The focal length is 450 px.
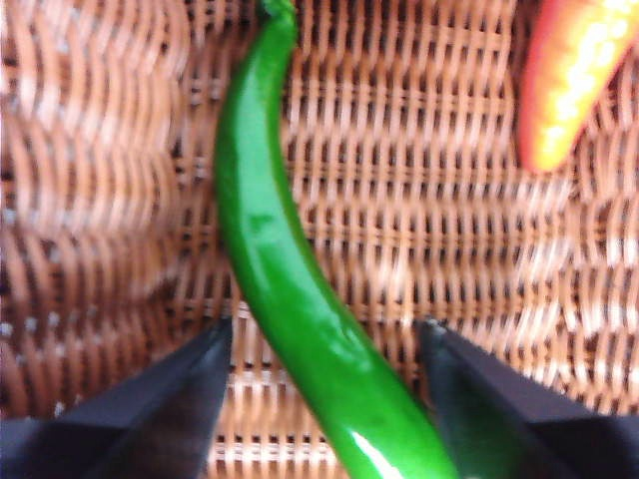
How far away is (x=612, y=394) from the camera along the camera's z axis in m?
0.145

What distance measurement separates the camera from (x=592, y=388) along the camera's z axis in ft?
0.487

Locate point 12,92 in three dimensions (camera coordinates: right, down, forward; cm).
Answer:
(-5.9, -2.8, 8.6)

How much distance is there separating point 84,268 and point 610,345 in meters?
0.155

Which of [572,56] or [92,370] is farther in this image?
[572,56]

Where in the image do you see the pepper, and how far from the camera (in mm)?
(290,299), 116 mm

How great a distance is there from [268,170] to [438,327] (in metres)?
0.062

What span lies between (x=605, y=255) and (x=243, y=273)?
0.116m

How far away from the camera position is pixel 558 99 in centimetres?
13.7

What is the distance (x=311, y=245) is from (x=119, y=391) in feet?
0.236

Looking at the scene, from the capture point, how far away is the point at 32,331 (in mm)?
92

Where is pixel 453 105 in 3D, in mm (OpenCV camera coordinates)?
(42, -45, 151)

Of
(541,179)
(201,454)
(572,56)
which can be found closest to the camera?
(201,454)

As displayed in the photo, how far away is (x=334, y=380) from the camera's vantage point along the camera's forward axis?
0.116 metres

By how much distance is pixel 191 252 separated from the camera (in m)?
0.140

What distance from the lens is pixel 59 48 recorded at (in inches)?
3.77

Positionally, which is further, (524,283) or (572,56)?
(524,283)

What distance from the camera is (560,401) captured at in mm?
84
